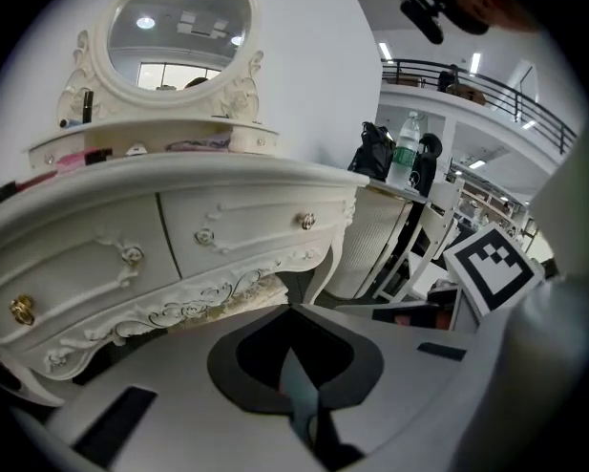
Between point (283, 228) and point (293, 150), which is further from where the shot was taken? point (293, 150)
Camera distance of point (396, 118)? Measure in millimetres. 2864 millimeters
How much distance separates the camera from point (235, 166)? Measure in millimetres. 125 millimeters
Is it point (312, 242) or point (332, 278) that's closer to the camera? point (312, 242)
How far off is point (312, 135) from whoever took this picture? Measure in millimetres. 721 millimeters
